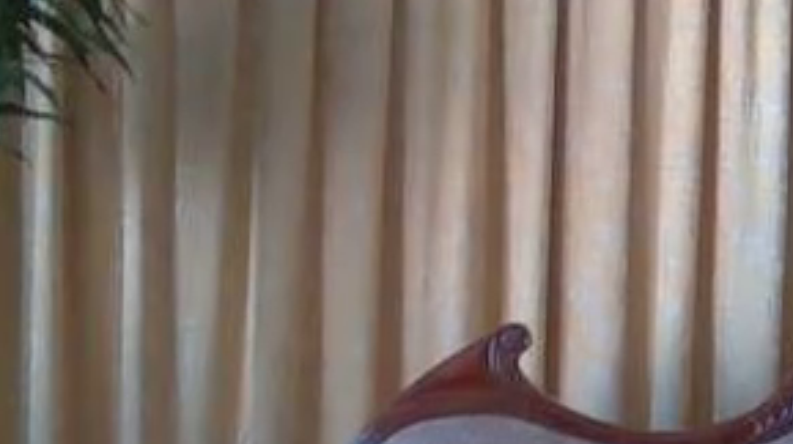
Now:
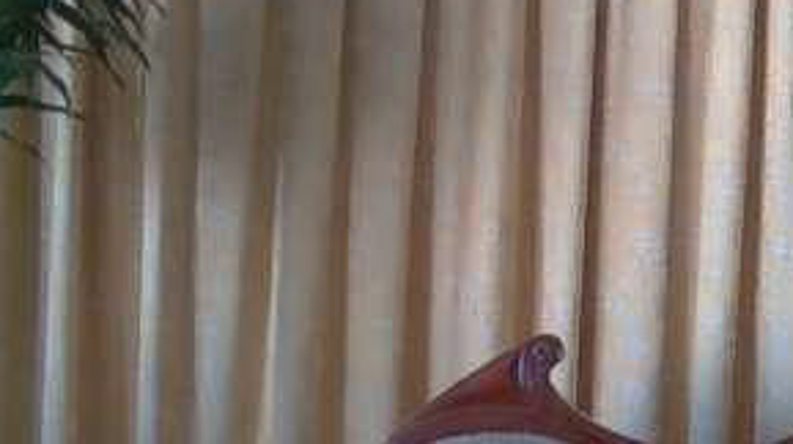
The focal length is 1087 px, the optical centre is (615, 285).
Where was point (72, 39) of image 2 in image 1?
[54, 47]
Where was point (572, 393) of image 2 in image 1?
[539, 377]
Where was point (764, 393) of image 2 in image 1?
[720, 374]
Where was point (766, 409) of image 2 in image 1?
[722, 389]
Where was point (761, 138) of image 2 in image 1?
[715, 133]
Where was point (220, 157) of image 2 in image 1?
[198, 158]
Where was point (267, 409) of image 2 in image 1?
[247, 398]
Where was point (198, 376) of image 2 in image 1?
[180, 368]
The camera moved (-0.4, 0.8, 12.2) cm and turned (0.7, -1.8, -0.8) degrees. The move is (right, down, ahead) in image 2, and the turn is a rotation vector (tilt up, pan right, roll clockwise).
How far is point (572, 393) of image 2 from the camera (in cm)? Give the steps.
In image 1: (539, 377)
Lens distortion: small
Without the rotation = (539, 377) rotated by (-0.7, 1.8, 0.8) degrees = (572, 389)
Shift in y = 389 - 393 = -4 px, too small to triangulate
Estimated depth ~ 229.8 cm
